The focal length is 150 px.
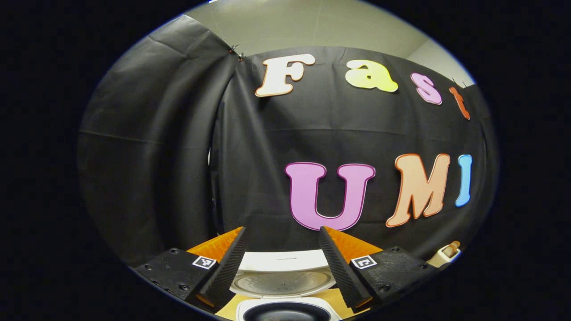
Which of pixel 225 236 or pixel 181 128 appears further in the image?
pixel 181 128

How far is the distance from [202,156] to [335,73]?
641 millimetres

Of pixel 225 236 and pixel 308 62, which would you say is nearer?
pixel 225 236

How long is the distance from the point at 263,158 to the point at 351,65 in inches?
23.84

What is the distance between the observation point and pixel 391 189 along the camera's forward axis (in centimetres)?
36.7

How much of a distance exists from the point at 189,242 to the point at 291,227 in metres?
0.382

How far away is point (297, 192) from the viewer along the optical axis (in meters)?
0.485

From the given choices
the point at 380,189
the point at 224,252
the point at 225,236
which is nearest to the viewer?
the point at 224,252

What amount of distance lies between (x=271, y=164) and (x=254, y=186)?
4.48 inches

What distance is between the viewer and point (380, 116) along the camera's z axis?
0.390m

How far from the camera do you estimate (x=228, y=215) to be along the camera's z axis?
47.9 cm

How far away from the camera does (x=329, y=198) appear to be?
45.2 centimetres

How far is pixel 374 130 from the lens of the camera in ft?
1.305

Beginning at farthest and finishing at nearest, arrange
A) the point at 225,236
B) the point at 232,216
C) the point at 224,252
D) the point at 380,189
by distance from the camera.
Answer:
the point at 232,216, the point at 380,189, the point at 225,236, the point at 224,252

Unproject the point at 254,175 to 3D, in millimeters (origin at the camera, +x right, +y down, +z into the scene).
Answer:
(-113, 53, 527)

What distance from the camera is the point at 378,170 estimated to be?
0.390 m

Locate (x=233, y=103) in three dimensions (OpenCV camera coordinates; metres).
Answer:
(-0.227, -0.300, 0.550)

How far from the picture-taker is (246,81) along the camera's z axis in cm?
59.6

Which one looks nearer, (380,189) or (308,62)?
(380,189)

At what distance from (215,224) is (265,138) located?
44.0 centimetres

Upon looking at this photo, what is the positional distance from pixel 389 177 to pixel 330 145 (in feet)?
0.780

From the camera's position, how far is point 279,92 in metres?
0.540

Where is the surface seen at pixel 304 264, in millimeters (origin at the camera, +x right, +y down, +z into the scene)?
(26, 156, 146)
